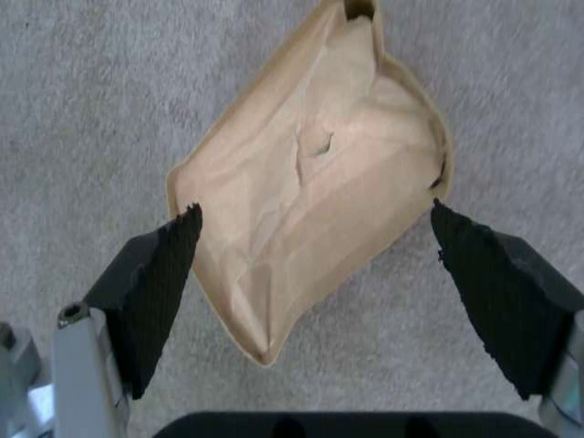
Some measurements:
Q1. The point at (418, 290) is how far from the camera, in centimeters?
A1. 18.5 cm

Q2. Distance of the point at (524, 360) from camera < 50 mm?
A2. no

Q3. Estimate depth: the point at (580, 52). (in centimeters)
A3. 16.3 cm

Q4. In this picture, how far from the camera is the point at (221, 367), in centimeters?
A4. 22.3 cm

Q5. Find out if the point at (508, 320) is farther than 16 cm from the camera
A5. no

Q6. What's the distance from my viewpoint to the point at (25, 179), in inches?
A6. 11.0 in

